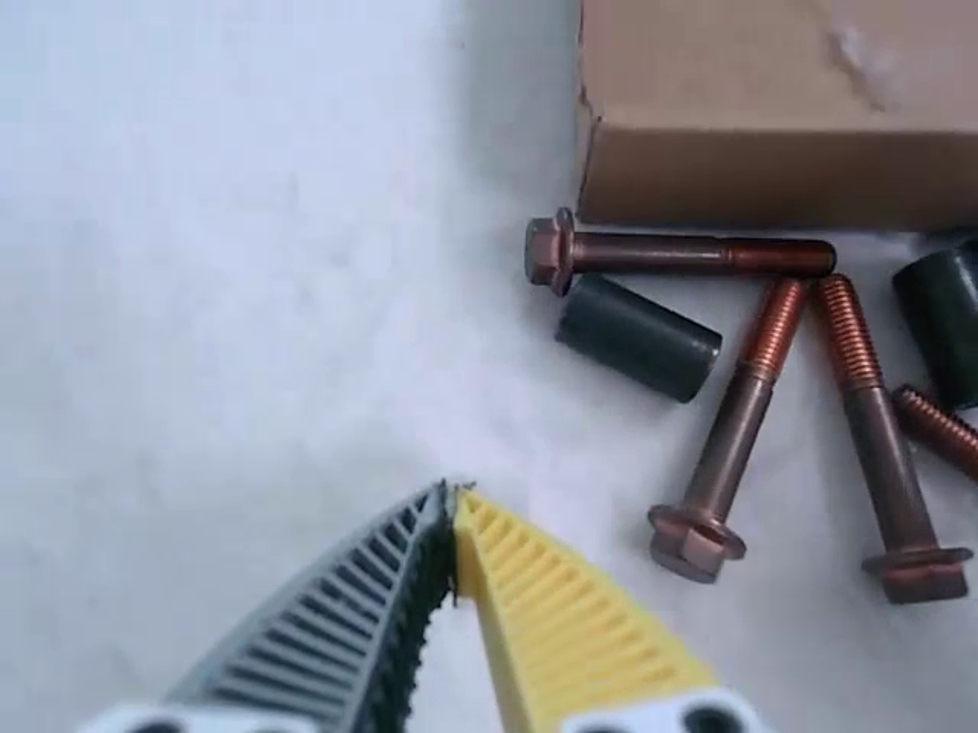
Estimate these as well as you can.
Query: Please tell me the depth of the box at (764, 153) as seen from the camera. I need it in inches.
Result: around 6 in
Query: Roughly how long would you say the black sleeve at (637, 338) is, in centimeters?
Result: around 3 cm
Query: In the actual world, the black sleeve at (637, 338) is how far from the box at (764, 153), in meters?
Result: around 0.05 m
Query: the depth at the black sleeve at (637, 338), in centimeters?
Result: around 15 cm
